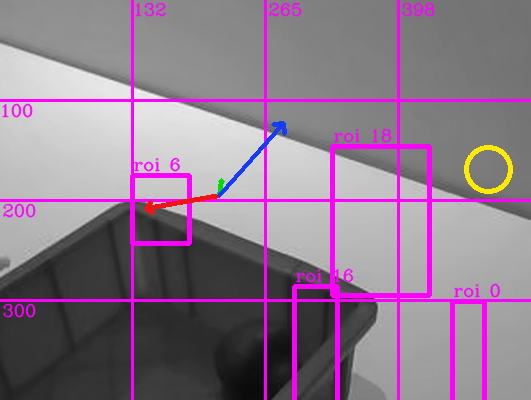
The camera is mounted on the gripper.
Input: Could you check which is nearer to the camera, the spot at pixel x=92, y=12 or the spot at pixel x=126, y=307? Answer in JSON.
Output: {"estimate": "spot at pixel x=126, y=307"}
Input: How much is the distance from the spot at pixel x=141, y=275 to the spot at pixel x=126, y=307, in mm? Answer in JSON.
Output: {"estimate_mm": 23}
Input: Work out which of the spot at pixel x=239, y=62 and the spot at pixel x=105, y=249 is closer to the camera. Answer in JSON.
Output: {"estimate": "spot at pixel x=105, y=249"}
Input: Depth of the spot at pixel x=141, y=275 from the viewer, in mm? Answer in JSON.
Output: {"estimate_mm": 424}
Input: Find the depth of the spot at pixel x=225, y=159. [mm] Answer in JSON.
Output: {"estimate_mm": 601}
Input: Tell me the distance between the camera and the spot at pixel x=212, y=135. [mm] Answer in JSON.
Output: {"estimate_mm": 638}
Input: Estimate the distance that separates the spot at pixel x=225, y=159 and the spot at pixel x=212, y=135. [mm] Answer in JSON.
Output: {"estimate_mm": 47}
